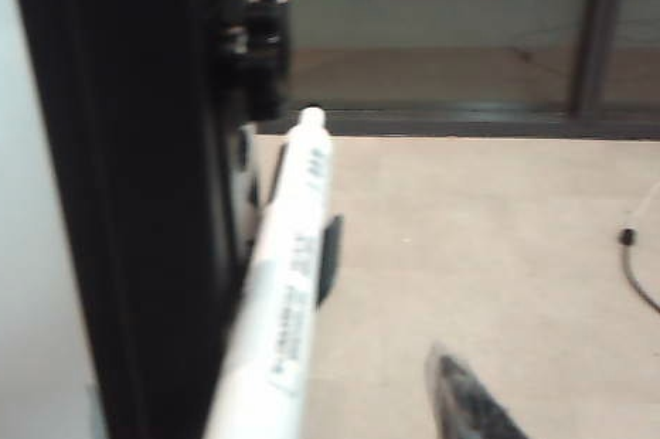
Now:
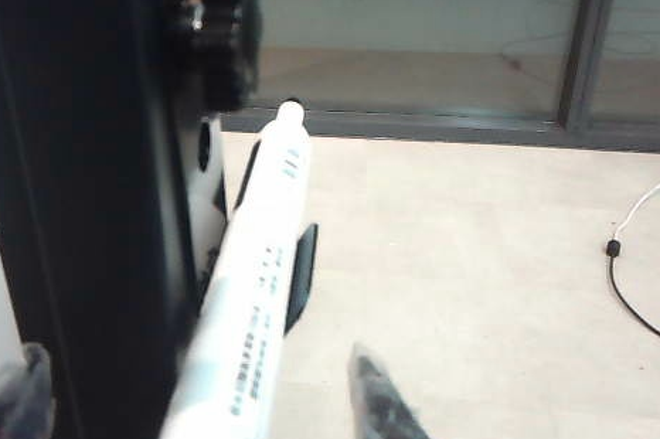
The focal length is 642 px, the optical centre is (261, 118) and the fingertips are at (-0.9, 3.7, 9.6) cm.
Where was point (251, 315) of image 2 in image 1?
[286, 292]
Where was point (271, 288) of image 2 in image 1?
[302, 270]
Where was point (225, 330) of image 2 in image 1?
[264, 307]
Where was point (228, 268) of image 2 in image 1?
[263, 256]
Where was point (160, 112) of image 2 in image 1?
[212, 121]
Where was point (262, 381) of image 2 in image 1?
[300, 346]
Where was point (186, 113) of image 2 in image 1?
[231, 122]
